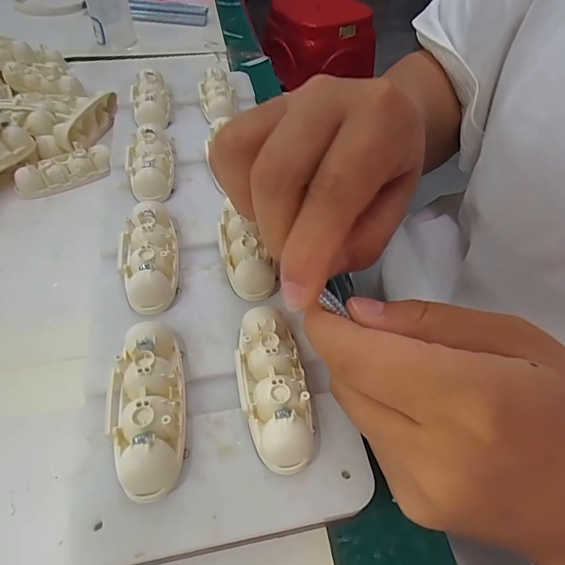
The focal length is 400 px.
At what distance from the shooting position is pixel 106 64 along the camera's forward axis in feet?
1.239

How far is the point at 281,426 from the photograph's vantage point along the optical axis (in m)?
0.134

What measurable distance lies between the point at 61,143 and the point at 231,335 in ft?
0.646

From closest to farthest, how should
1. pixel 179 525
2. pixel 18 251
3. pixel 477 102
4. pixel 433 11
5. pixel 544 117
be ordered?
pixel 179 525 < pixel 544 117 < pixel 18 251 < pixel 477 102 < pixel 433 11

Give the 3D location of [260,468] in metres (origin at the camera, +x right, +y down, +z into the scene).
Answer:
(-0.008, 0.065, 0.140)

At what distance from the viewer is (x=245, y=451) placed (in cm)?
14.3

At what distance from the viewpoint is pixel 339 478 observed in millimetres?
139

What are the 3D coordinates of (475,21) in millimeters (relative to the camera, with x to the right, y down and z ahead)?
(125, -169, 260)

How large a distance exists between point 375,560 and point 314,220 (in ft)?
0.391

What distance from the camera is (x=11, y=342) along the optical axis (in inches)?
7.41

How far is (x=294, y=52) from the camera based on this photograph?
122.6cm

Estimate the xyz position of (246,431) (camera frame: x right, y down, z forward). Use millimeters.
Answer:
(-13, 55, 147)

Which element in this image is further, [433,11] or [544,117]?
[433,11]

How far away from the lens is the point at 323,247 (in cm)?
12.8

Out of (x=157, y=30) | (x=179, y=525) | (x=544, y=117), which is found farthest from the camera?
(x=157, y=30)

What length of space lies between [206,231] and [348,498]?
0.456 feet

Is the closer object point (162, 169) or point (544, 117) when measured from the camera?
point (544, 117)

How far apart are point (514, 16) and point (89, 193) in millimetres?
271

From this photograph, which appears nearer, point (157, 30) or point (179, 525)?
point (179, 525)

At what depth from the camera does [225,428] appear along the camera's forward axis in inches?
5.77

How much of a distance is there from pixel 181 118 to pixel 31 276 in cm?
14.2

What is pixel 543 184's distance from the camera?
0.545ft
